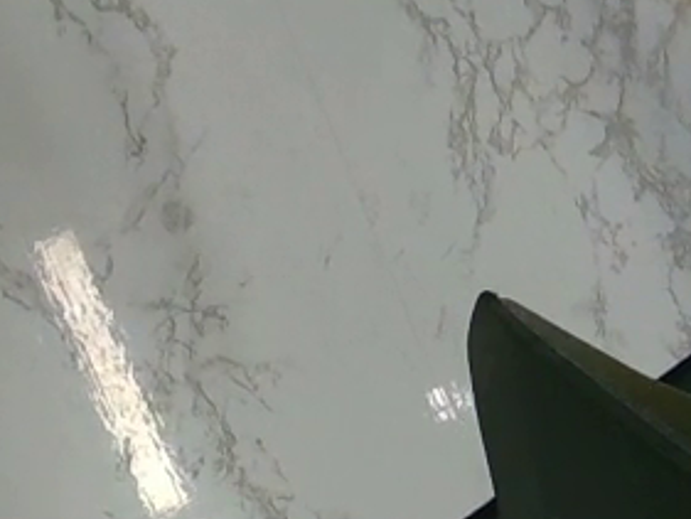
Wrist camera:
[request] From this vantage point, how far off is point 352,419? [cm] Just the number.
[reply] 40
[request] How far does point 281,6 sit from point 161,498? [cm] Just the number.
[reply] 20
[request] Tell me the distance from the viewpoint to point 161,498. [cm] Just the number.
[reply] 35
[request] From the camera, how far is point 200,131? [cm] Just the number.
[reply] 37
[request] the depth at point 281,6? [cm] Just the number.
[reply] 39
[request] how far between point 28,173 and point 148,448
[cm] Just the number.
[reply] 11
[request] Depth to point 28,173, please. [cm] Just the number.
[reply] 33
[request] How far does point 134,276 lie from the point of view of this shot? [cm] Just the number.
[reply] 35
